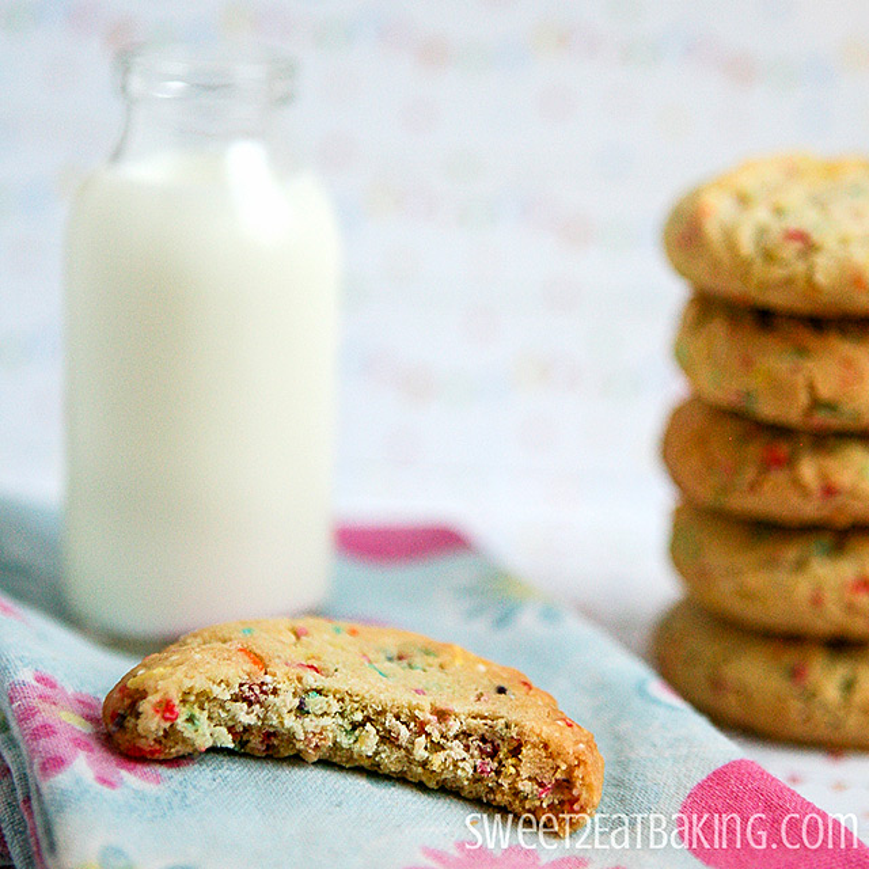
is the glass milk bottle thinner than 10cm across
yes

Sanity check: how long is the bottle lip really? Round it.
about 3cm

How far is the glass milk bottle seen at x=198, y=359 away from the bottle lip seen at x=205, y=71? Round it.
about 6cm

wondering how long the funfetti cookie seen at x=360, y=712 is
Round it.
about 8cm

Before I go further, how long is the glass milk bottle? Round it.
about 11cm

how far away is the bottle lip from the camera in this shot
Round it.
about 37cm

